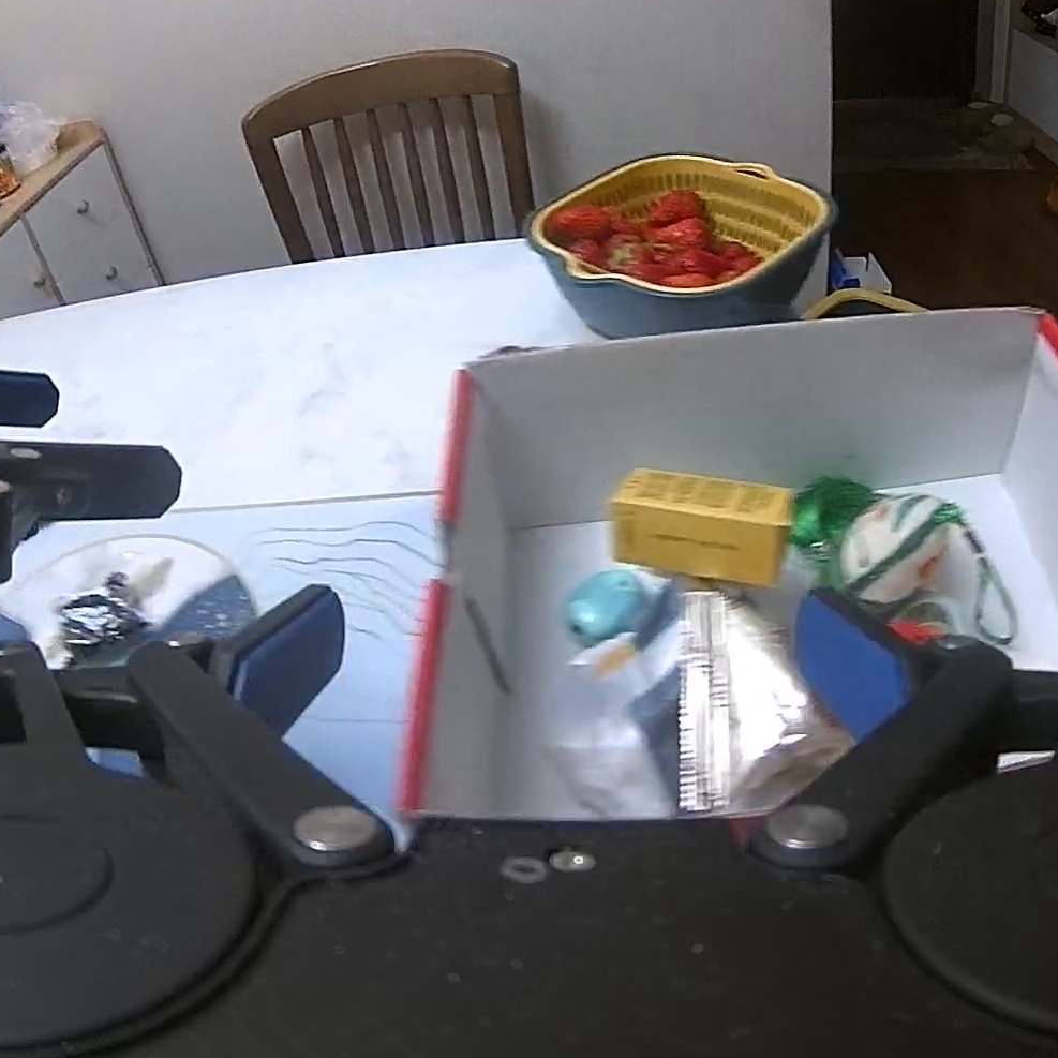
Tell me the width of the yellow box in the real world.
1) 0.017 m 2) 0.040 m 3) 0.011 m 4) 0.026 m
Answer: 2
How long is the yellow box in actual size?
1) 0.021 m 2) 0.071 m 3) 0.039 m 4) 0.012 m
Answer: 2
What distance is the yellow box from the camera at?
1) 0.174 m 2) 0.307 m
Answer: 2
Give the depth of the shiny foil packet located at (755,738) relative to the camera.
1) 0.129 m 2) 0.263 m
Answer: 2
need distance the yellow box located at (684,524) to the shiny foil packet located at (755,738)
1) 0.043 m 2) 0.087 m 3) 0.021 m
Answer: 2
